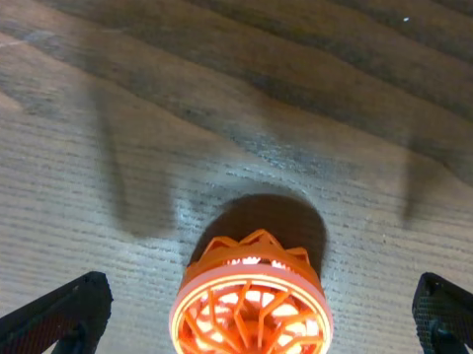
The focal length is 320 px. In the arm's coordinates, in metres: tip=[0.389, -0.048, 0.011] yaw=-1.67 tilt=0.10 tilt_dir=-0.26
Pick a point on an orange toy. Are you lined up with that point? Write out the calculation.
Orange toy: at (253, 301)
Spot straight below the gripper: (253, 290)
Offset right in the picture ≈ 0.000 m
Offset up in the picture ≈ -0.002 m
Picture right, in the arm's axes = (cos(yaw), sin(yaw)) = (cos(-1.67), sin(-1.67)) = (-0.099, -0.995)
Picture up, in the arm's axes = (-sin(yaw), cos(yaw)) = (0.995, -0.099)
Move = offset right × picture right + offset up × picture up = 0.000 × (-0.099, -0.995) + (-0.002) × (0.995, -0.099) = (-0.002, 0.000) m
New position = tip + move = (0.389, -0.048) + (-0.002, 0.000) = (0.387, -0.048) m
Length of the move = √((-0.002)² + 0.000²) = 0.002 m
Lined up (within 0.02 m)? 0.002 < 0.02, so yes
